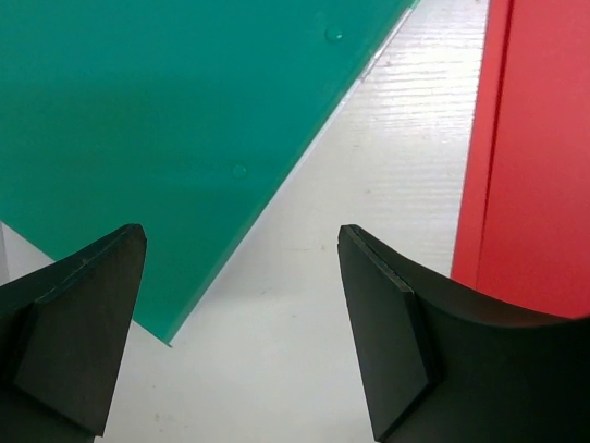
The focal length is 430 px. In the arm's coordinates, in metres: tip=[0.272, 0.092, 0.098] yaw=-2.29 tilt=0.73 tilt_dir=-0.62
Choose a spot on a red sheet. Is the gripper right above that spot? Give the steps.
Red sheet: at (542, 117)
Spot straight below the gripper: (259, 193)
Gap right in the picture ~ 0.150 m
Gap up in the picture ~ 0.041 m
Picture right, in the arm's axes = (cos(yaw), sin(yaw)) = (cos(-2.29), sin(-2.29)) = (-0.659, -0.752)
Picture up, in the arm's axes = (-sin(yaw), cos(yaw)) = (0.752, -0.659)
Move = gap right * picture right + gap up * picture up = 0.150 * (-0.659, -0.752) + 0.041 * (0.752, -0.659) = (-0.068, -0.140) m
Target = tip + move = (0.272, 0.092) + (-0.068, -0.140) = (0.204, -0.048) m
Distance to move = sqrt((-0.068)**2 + (-0.140)**2) = 0.156 m
Lined up (within 0.02 m)? 0.156 >= 0.02, so no
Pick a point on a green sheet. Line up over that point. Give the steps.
Green sheet: at (145, 73)
Spot straight below the gripper: (259, 193)
Gap right in the picture ~ -0.062 m
Gap up in the picture ~ 0.065 m
Picture right, in the arm's axes = (cos(yaw), sin(yaw)) = (cos(-2.29), sin(-2.29)) = (-0.659, -0.752)
Picture up, in the arm's axes = (-sin(yaw), cos(yaw)) = (0.752, -0.659)
Move = gap right * picture right + gap up * picture up = -0.062 * (-0.659, -0.752) + 0.065 * (0.752, -0.659) = (0.090, 0.004) m
Target = tip + move = (0.272, 0.092) + (0.090, 0.004) = (0.362, 0.096) m
Distance to move = sqrt(0.090**2 + 0.004**2) = 0.090 m
Lined up before moving (within 0.02 m)? 0.090 >= 0.02, so no
